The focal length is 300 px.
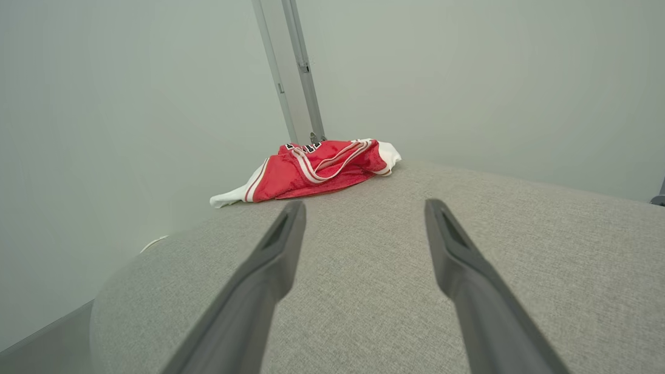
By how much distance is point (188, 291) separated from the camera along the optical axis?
0.323 meters

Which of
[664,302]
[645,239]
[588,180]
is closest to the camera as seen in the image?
[664,302]

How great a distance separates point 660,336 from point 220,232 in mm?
443

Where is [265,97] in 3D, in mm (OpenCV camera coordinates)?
(-198, -265, 896)

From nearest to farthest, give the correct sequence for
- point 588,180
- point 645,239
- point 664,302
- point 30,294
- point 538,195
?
point 664,302 → point 645,239 → point 538,195 → point 588,180 → point 30,294

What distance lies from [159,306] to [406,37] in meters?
0.684

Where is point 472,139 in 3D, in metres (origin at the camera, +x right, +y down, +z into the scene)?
(0.317, -0.106, 0.653)

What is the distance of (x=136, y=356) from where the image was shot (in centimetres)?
26.8

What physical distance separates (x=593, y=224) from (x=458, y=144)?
1.435 feet

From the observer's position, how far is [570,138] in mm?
512

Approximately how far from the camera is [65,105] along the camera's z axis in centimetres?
64.1

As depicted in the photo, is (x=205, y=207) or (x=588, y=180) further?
(x=205, y=207)

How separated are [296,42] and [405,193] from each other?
0.718m

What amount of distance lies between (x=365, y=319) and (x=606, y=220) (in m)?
0.255

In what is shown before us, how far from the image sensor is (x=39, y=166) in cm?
63.9

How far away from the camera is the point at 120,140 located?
713 mm

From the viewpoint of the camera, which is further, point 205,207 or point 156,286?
point 205,207

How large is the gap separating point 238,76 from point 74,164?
17.02 inches

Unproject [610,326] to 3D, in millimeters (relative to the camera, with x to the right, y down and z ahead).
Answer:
(190, 96, 186)

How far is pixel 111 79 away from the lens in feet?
2.214

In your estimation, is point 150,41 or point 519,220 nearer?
point 519,220

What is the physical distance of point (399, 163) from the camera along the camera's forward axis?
483 millimetres

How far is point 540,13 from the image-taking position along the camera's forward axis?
0.476 metres
